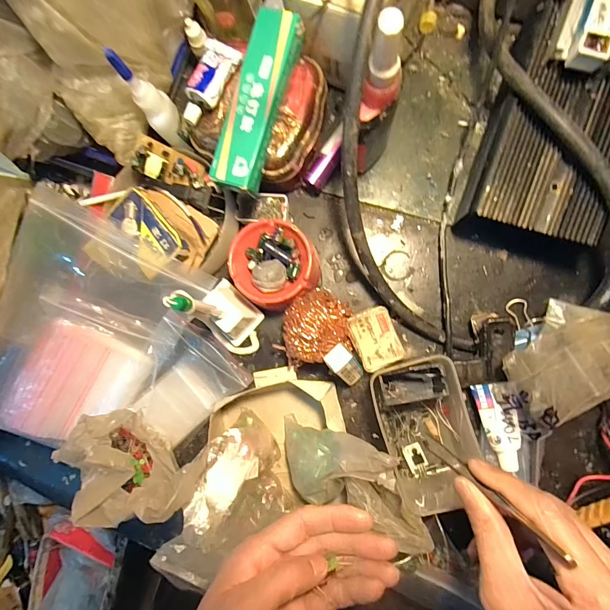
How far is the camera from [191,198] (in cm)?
33.0

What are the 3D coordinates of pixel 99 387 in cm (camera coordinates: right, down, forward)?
(-20.5, 8.2, 34.0)

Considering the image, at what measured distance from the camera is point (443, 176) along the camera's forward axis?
338 millimetres

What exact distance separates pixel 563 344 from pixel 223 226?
1.024 ft

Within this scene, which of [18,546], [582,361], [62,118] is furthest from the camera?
[18,546]

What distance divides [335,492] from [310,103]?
343 mm

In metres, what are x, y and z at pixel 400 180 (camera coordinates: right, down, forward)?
(0.097, -0.126, 0.344)

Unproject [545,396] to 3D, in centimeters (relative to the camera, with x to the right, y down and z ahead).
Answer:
(20.5, 7.8, 29.0)

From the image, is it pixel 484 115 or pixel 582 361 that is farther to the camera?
pixel 484 115

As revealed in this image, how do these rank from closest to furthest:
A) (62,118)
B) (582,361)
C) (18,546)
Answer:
(582,361) → (62,118) → (18,546)

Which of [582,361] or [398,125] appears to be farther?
[398,125]

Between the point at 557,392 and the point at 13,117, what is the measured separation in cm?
51.3

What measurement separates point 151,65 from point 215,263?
18.2 cm

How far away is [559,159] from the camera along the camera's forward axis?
0.893 feet

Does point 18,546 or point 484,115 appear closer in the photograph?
point 484,115

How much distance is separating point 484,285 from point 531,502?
0.648 feet

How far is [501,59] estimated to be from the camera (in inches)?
10.67

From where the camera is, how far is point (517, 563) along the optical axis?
7.86 inches

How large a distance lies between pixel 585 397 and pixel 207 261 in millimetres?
360

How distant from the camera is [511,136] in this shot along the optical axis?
0.279 m

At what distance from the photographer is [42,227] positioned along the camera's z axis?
0.293m

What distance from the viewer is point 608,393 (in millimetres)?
290

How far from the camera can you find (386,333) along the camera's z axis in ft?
1.054
